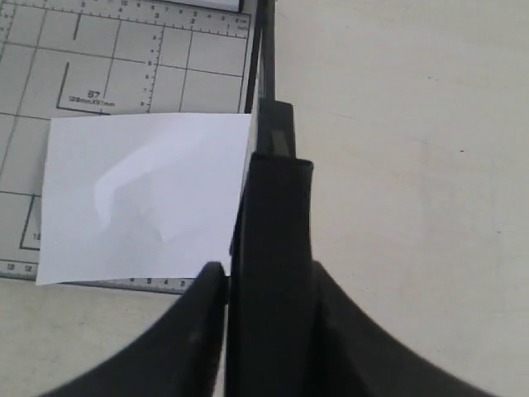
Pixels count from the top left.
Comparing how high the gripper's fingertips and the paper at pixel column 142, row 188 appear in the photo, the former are lower.
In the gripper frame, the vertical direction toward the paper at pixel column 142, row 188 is down.
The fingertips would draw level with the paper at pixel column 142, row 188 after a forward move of 13.9 centimeters.
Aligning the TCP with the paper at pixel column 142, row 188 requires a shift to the left.
